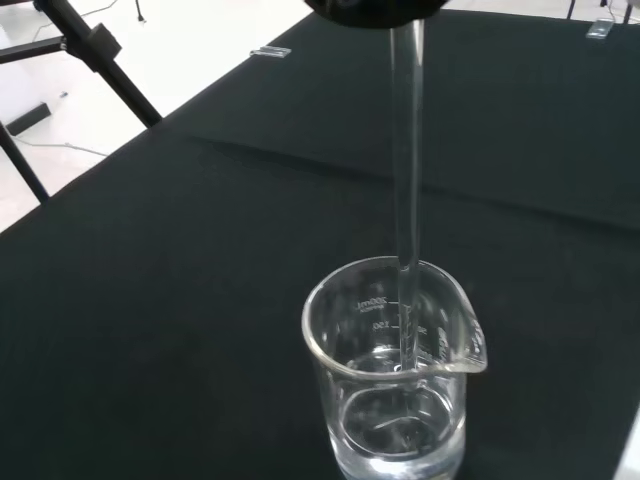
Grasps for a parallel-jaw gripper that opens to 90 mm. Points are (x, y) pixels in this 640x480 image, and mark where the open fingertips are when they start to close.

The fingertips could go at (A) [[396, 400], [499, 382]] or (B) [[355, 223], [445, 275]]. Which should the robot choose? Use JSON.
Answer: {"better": "B", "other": "finger_hits_object"}

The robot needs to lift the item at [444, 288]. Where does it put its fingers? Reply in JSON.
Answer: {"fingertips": [[383, 255], [442, 247]]}

